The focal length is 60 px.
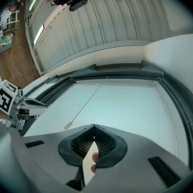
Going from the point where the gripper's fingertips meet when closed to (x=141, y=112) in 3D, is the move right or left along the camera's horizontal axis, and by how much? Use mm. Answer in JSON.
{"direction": "right", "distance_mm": 204}

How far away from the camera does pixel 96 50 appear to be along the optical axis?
0.992 meters

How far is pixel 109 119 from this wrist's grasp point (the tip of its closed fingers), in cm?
13.7

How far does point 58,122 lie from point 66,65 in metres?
1.726

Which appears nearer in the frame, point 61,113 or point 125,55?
point 61,113

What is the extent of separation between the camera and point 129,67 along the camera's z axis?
848 mm

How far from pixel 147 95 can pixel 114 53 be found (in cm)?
94.6

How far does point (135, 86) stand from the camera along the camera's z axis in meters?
0.360

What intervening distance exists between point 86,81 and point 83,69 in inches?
15.30

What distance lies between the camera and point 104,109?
26.9cm

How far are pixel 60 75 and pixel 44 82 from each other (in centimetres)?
64.3

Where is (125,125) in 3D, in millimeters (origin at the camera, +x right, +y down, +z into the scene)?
(109, 104, 184)

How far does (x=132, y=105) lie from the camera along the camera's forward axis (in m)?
0.248

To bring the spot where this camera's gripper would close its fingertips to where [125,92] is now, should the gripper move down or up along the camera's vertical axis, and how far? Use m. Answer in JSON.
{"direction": "up", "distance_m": 0.081}

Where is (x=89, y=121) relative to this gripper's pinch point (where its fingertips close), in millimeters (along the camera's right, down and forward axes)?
(-20, 54, 122)

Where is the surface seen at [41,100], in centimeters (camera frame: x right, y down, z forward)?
(-42.5, 3.3, 34.0)

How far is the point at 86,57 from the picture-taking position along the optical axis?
108.9 cm

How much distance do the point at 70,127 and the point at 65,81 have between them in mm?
498

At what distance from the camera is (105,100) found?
1.052ft

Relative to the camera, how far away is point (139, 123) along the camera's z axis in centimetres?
17.1

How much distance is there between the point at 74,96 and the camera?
1.363 feet

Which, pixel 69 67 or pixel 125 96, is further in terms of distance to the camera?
pixel 69 67

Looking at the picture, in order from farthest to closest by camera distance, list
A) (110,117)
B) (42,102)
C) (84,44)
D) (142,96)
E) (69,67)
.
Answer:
(69,67) > (84,44) > (42,102) > (142,96) > (110,117)

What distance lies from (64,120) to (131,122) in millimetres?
302

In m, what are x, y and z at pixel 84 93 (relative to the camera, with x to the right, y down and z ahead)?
(-0.090, -0.021, 0.425)

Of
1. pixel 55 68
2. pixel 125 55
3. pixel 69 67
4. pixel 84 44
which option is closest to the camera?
pixel 125 55

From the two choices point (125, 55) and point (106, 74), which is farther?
point (125, 55)
